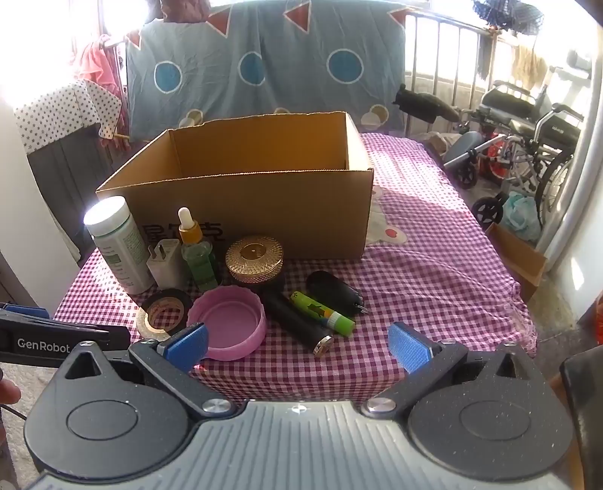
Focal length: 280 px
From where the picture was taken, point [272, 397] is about 212 mm away.
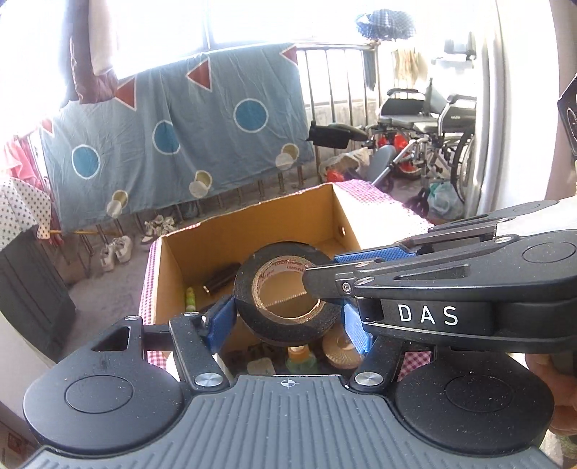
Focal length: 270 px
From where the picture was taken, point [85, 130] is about 1080 mm away.
